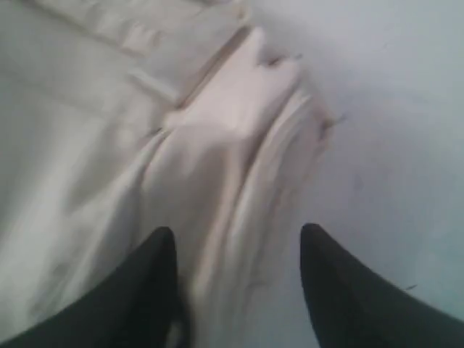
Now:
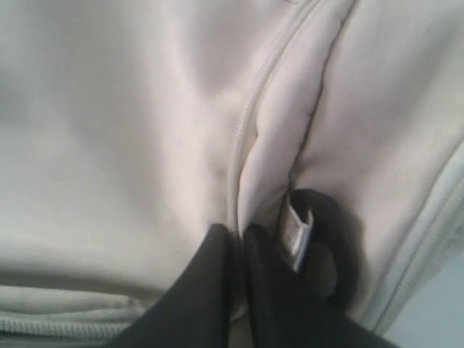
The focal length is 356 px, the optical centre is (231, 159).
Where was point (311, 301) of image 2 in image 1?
on the gripper
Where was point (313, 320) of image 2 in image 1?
on the gripper
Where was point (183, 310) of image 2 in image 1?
on the gripper
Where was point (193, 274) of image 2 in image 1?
on the gripper
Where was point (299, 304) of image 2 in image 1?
on the gripper
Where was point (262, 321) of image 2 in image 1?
on the gripper
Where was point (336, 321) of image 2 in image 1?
on the gripper
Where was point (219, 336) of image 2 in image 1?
on the gripper
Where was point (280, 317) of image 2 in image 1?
on the gripper
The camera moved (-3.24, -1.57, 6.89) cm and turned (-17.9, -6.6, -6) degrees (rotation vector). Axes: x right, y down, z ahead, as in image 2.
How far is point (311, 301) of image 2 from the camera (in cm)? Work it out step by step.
Match in image 1: it moves with the camera, so can't triangulate
Depth ≈ 7.4 cm
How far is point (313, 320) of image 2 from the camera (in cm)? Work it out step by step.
Match in image 1: it moves with the camera, so can't triangulate
Depth ≈ 6.7 cm
